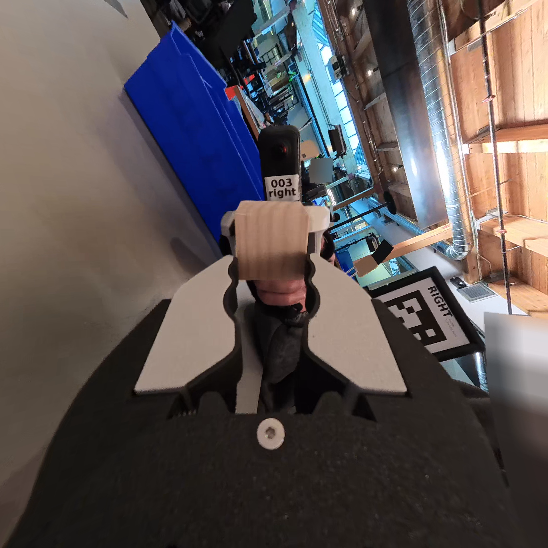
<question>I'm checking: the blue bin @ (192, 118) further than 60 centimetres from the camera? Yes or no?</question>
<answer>no</answer>
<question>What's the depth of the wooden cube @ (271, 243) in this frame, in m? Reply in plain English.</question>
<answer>From where the picture was taken, the wooden cube @ (271, 243) is about 0.126 metres away.</answer>
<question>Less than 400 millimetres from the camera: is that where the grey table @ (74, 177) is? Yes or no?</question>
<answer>yes</answer>
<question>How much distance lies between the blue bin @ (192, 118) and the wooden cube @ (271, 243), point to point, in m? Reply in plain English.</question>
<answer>Taking depth into account, the blue bin @ (192, 118) and the wooden cube @ (271, 243) are 0.284 metres apart.</answer>
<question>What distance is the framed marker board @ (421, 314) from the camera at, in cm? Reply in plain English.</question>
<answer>Looking through the camera, the framed marker board @ (421, 314) is about 67.3 centimetres away.</answer>
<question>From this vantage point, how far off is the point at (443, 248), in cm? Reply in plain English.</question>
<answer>From the viewpoint of this photo, the point at (443, 248) is 416.9 centimetres away.</answer>
